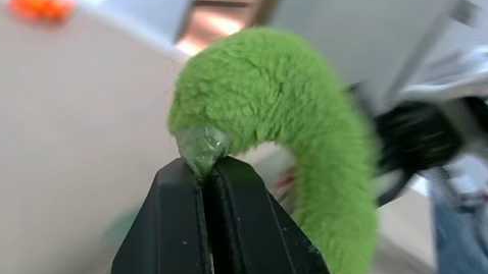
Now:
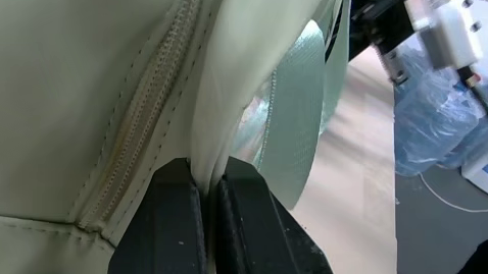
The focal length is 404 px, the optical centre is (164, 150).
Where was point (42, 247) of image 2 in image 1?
out of view
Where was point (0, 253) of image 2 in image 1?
out of view
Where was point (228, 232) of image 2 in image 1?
on the gripper
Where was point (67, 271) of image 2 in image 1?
out of view
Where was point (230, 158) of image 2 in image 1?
on the gripper
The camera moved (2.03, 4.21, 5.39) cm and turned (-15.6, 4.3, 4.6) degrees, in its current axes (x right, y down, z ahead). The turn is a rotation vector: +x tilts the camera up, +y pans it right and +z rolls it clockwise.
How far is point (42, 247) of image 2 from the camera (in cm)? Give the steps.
Match in image 1: out of view, so can't triangulate
Depth by eye ≈ 11.4 cm
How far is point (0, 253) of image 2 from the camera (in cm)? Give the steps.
Match in image 1: out of view, so can't triangulate
Depth by eye ≈ 11.4 cm
